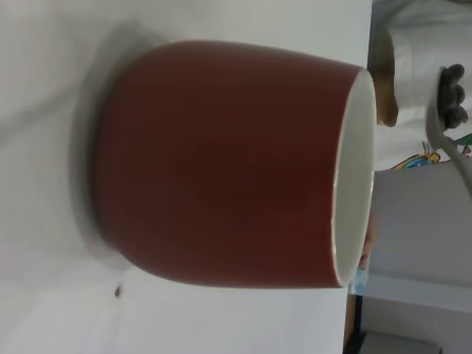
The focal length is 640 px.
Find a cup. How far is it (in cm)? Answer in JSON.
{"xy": [230, 178], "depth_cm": 20.9}
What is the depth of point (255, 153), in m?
0.21
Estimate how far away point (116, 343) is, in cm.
26.0
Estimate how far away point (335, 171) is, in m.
0.21
